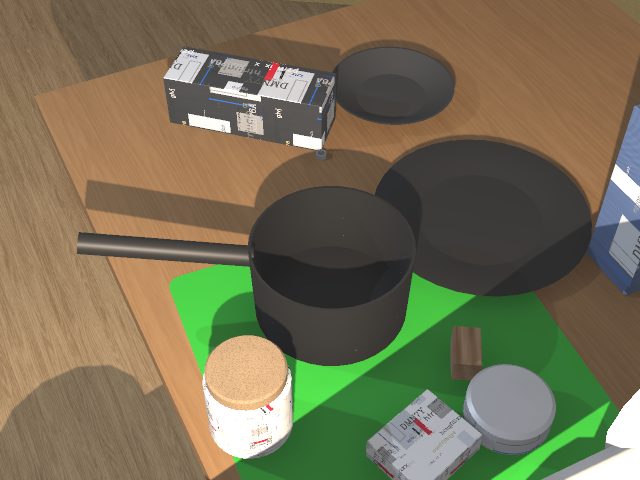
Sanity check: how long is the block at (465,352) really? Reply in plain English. Tip to tip, the block at (465,352) measures about 2.1 inches.
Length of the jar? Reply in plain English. The length of the jar is about 4.6 inches.
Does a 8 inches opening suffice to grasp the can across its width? yes
